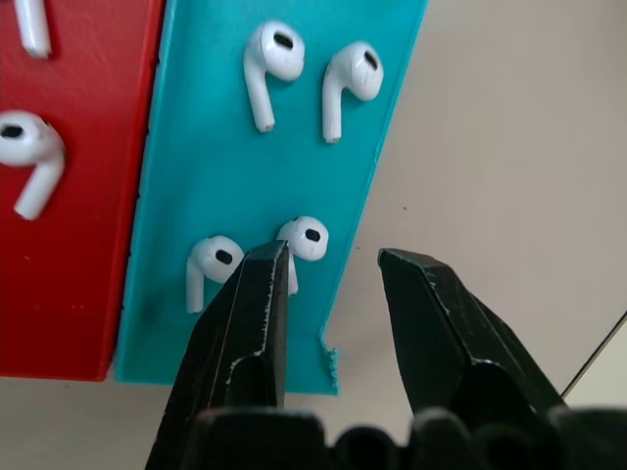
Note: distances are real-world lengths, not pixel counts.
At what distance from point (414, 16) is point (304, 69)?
40 millimetres

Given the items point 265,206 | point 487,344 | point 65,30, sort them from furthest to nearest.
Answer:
point 265,206, point 65,30, point 487,344

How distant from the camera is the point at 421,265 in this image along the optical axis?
7.8 centimetres

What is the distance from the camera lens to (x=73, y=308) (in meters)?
0.125

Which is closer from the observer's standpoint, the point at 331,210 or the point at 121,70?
the point at 121,70

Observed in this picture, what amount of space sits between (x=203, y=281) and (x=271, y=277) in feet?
0.214

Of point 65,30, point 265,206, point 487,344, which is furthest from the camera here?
point 265,206

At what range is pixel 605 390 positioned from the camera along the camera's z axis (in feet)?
0.684

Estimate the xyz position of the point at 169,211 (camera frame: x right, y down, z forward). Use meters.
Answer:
(-0.044, -0.007, 0.124)

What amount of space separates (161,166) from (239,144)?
0.025 m

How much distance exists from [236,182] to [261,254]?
0.161 ft

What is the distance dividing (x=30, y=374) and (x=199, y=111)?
8.7 cm

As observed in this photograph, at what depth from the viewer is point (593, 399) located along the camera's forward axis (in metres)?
0.208

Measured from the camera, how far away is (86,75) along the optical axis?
0.349ft

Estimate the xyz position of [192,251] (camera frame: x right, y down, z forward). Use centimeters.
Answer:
(-3.9, 0.6, 12.9)

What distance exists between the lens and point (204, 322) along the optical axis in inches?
2.64

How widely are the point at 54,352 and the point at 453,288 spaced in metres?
0.111

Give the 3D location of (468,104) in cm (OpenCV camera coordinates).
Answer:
(5.7, -4.6, 13.8)

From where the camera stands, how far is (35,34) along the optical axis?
0.321 feet

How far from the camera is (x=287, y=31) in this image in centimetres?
11.0

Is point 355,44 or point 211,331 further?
point 355,44

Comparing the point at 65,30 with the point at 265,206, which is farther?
the point at 265,206

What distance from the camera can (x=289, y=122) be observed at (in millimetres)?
125
